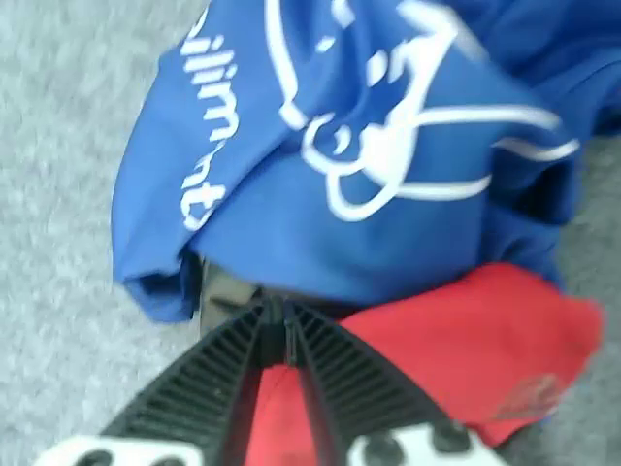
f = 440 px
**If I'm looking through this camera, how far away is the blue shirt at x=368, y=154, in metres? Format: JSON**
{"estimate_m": 0.14}

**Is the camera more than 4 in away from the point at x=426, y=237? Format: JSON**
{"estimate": true}

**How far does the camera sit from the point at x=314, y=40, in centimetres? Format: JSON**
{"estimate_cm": 16}

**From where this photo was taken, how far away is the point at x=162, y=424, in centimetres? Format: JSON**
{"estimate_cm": 8}

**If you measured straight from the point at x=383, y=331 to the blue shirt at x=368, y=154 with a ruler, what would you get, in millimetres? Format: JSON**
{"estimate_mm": 56}

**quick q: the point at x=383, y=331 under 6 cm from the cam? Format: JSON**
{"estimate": false}

